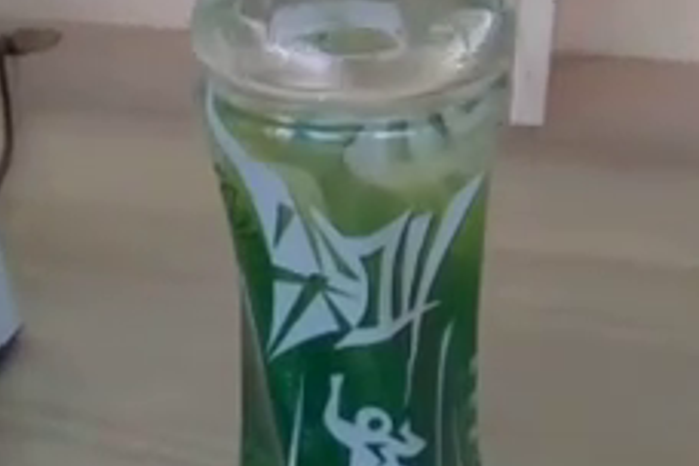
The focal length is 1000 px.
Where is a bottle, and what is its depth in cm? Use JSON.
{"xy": [351, 16], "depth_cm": 18.0}
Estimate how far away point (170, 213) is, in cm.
50.4
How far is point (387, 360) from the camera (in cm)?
22.1
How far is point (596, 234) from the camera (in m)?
0.46
